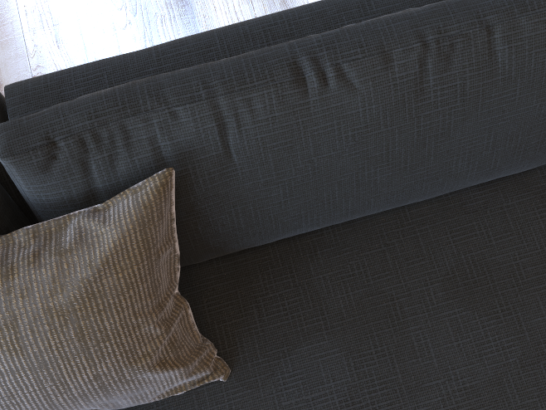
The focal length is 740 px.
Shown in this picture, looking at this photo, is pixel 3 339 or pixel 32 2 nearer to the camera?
pixel 3 339

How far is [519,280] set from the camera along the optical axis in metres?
1.22

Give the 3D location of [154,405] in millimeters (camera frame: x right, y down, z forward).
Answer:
(-194, 329, 1192)

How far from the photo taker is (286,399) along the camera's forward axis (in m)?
1.17

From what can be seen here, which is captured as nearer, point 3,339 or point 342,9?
point 3,339

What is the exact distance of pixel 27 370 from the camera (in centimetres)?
102

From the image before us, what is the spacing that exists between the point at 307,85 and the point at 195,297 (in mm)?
426

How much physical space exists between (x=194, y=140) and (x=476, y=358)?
57 centimetres

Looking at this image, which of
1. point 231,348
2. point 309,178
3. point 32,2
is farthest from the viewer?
point 32,2

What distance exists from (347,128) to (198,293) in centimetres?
39

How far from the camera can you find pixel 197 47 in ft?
3.79

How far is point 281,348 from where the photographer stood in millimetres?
1201

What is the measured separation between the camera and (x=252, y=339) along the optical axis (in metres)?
1.21

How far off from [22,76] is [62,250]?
964 mm

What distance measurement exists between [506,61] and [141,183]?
0.54 metres

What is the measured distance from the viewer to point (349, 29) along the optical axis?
1.05m

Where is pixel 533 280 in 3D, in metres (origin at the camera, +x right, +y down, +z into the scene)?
(0.43, 0.13, 1.22)

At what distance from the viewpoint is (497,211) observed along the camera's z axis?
4.16 feet

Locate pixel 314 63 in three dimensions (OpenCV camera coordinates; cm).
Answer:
(6, -19, 103)

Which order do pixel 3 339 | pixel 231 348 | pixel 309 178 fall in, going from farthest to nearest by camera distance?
pixel 231 348, pixel 309 178, pixel 3 339

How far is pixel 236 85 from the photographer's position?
1019mm

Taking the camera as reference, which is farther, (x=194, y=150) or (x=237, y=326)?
(x=237, y=326)

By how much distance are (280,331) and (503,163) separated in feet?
1.50
